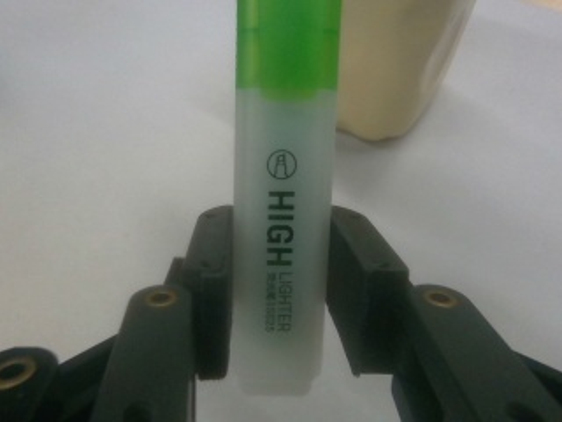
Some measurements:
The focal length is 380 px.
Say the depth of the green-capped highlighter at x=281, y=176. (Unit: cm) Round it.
8 cm

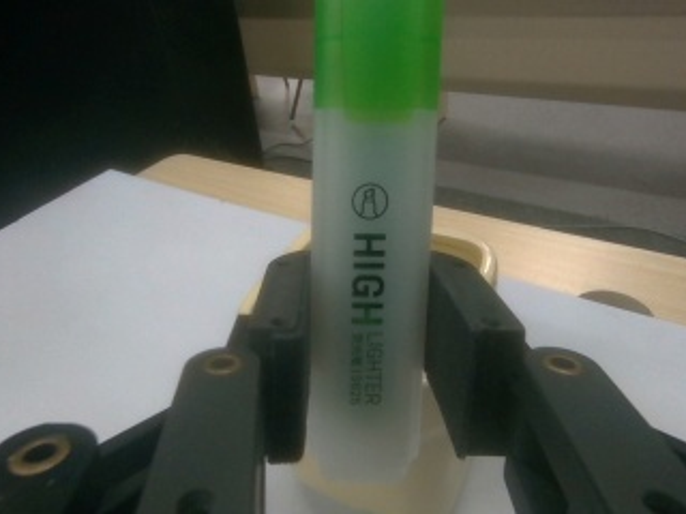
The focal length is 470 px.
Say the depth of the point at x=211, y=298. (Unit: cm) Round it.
35 cm

